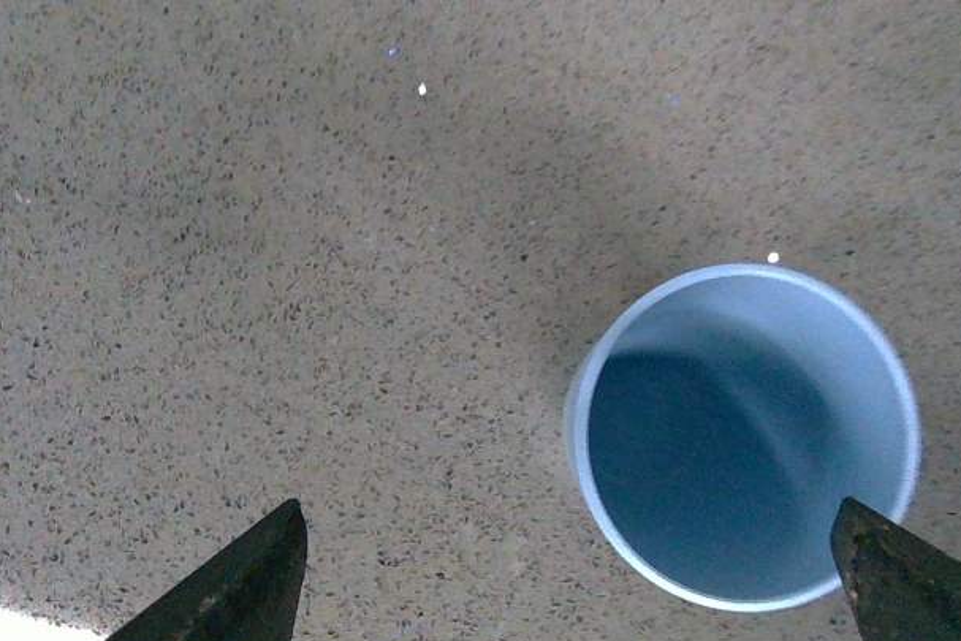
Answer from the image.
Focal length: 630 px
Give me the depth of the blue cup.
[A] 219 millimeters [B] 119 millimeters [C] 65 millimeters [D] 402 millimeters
A
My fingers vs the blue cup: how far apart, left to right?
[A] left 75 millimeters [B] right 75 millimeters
B
